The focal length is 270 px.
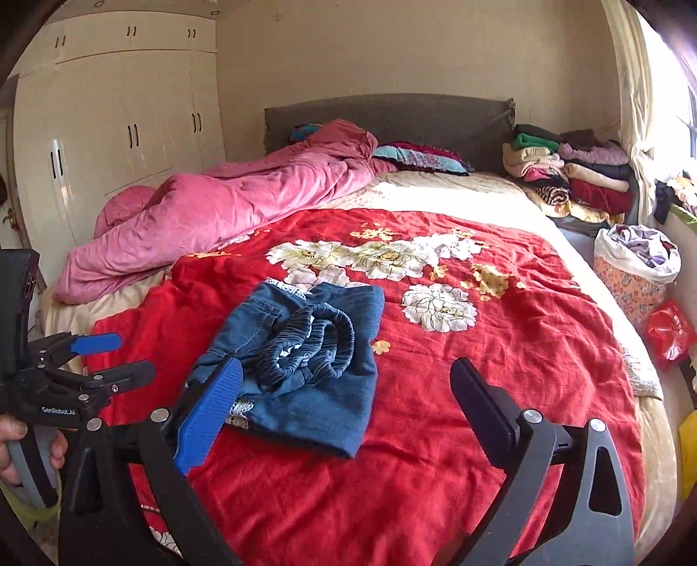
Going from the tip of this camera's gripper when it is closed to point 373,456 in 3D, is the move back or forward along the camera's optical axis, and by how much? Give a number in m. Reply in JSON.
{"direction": "forward", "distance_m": 0.067}

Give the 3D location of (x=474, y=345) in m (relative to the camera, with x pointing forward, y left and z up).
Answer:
(0.295, -0.158, -0.073)

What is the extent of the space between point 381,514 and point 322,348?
0.591ft

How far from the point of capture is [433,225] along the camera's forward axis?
2.090 feet

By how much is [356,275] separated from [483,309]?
0.208m

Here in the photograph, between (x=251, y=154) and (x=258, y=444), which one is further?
(x=251, y=154)

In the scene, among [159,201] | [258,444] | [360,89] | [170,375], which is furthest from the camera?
[360,89]

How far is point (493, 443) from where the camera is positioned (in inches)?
2.60

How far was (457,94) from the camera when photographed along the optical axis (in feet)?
5.285

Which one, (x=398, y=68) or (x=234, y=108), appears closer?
(x=398, y=68)

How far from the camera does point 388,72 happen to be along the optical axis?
1686mm

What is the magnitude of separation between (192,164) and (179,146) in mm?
277

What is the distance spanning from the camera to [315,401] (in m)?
0.237

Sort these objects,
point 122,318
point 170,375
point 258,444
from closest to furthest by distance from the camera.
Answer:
point 258,444
point 170,375
point 122,318

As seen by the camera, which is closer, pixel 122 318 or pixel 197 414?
pixel 197 414

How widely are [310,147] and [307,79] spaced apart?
1.073 meters

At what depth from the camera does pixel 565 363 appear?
228 mm

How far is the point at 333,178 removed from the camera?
3.342 ft

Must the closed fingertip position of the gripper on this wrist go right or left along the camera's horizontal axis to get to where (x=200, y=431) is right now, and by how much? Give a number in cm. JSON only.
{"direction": "left", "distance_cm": 4.9}

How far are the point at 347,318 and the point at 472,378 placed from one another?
0.694ft

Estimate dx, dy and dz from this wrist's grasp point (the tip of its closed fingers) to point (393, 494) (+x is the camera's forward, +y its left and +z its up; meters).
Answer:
(0.033, -0.037, -0.130)

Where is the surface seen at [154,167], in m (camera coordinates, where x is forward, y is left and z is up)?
(1.799, 1.746, 1.081)

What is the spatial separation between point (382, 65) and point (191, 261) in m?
2.254

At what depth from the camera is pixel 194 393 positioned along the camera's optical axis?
7.9 centimetres

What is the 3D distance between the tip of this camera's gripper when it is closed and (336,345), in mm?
158

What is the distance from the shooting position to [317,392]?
9.87 inches

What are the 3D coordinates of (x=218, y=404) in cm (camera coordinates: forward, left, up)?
(8.7, 4.9, -4.6)
